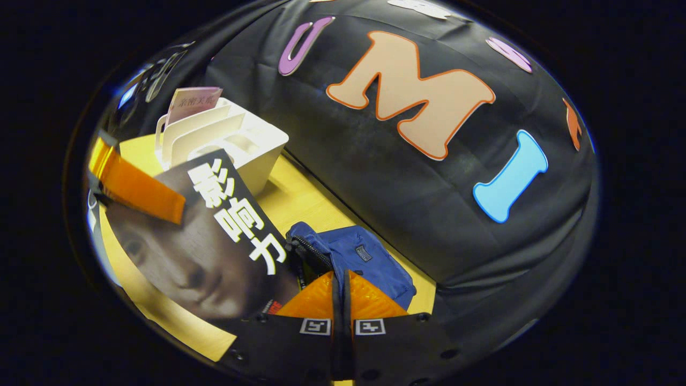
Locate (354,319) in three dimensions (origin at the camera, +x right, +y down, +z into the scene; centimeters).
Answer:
(0.6, 6.9, 6.6)

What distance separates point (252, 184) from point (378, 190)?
0.35m

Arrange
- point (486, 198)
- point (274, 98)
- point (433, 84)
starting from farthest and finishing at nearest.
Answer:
point (274, 98)
point (486, 198)
point (433, 84)

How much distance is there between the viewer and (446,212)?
439mm

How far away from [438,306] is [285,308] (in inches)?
27.82

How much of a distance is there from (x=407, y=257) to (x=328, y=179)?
17.07 inches

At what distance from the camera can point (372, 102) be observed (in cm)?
37.2

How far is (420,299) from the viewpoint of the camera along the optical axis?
1.511ft

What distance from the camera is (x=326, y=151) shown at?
52.5 cm

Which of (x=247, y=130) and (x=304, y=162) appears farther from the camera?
(x=304, y=162)

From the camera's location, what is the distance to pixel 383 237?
1.923ft

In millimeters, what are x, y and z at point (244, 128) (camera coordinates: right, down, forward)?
(-287, -230, 404)

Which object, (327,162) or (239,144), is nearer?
(239,144)

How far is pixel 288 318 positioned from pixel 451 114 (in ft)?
1.54

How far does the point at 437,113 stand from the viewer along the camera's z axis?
0.32 meters

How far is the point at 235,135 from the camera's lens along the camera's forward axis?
30.8 cm

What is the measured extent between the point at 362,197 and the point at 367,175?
91 millimetres

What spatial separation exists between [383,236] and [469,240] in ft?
0.99

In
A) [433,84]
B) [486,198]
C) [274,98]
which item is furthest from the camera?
[274,98]

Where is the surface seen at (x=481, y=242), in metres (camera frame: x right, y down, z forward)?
(0.448, 0.164, 0.410)

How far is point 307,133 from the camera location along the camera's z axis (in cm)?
52.1

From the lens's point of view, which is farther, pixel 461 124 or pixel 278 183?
pixel 278 183

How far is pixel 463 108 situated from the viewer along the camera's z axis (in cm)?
27.5
